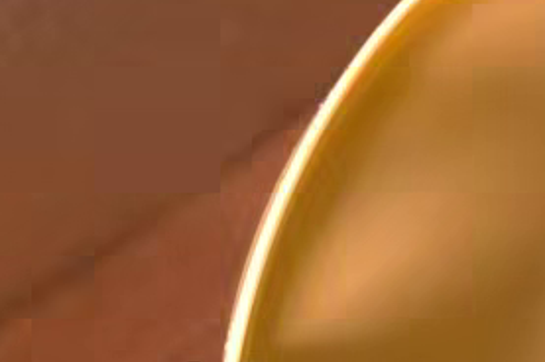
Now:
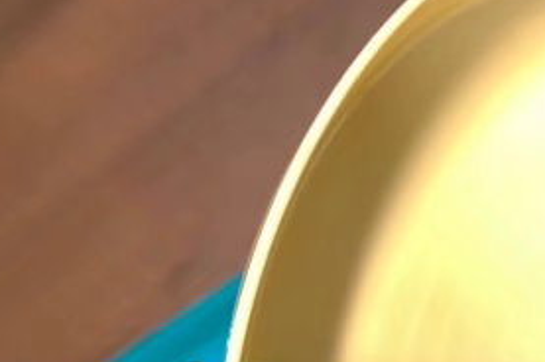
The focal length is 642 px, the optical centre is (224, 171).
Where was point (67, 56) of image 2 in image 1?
[268, 194]
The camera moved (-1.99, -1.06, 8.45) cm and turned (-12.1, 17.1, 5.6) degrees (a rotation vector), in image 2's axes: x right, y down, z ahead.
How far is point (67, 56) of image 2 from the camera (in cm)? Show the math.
In image 1: (268, 194)
Lens distortion: small
Corrected for the turn = (268, 194) rotated by (12.1, -17.1, -5.6) degrees = (68, 60)
Parallax in y = 60 - 56 = 4 px, too small to triangulate
Depth by eye ~ 47.3 cm
